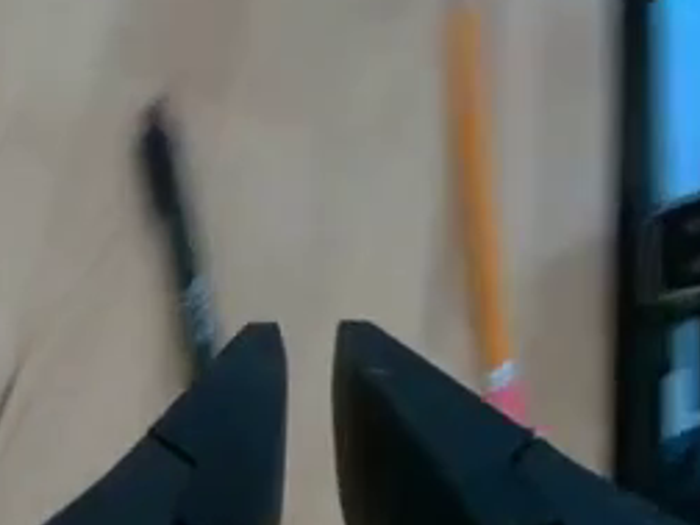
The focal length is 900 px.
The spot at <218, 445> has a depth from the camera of 74 millimeters.
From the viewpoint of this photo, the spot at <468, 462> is 73 millimeters away.
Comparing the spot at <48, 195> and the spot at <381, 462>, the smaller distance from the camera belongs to the spot at <381, 462>.
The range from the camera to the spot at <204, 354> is 281 millimeters.
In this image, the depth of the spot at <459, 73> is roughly 389 millimeters.
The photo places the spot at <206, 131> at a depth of 310 millimeters.
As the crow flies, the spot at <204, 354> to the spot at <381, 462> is 203 millimeters.
